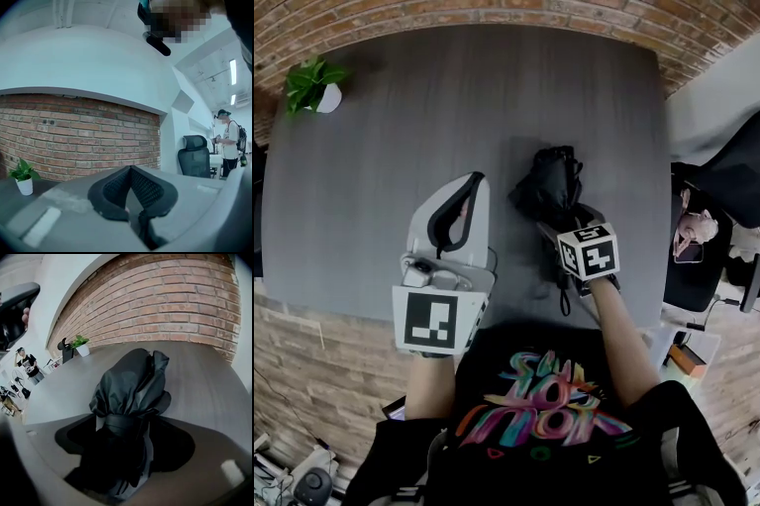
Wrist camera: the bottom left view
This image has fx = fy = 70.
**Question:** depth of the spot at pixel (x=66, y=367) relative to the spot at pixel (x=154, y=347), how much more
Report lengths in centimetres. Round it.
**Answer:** Around 12 cm.

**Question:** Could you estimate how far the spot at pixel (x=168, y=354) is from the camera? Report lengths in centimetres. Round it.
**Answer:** Around 27 cm.

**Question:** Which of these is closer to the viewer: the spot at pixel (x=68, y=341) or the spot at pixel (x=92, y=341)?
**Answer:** The spot at pixel (x=92, y=341).

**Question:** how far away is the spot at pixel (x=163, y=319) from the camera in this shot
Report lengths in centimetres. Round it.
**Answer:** Around 34 cm.

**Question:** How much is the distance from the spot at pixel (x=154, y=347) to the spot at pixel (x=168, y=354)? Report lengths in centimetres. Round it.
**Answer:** Around 12 cm.

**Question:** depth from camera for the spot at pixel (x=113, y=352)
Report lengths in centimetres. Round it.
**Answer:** Around 44 cm.

